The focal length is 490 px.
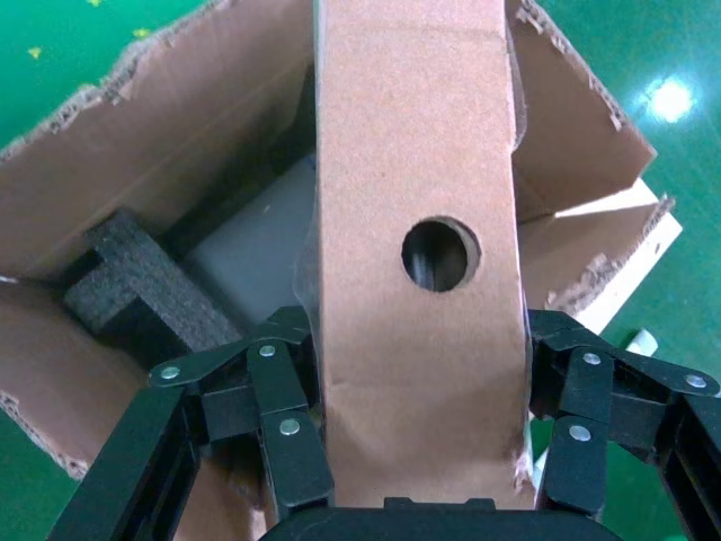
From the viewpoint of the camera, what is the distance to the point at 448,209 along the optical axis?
0.119 meters

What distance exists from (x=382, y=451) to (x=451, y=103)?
0.281ft

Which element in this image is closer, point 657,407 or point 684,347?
point 657,407

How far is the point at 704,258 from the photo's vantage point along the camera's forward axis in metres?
0.627

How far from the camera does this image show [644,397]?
0.342ft

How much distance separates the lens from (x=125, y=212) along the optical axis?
415mm

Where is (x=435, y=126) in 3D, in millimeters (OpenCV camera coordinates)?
(19, -36, 121)

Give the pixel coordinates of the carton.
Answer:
[131,148]

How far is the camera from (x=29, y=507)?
18.52 inches

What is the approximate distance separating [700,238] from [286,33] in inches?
22.99

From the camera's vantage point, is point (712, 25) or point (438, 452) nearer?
point (438, 452)

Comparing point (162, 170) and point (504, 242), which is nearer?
point (504, 242)

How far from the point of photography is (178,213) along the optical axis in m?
0.492

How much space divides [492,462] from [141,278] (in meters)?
0.373

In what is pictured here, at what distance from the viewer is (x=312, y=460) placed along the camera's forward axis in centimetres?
8.2

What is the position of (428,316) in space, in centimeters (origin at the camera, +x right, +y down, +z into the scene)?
(1.6, 1.1, 11.6)

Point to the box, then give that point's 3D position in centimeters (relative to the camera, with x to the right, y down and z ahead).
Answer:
(412,148), at (1.3, -3.0, 12.0)

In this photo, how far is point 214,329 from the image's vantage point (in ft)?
1.385

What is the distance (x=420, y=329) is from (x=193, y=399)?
52 mm
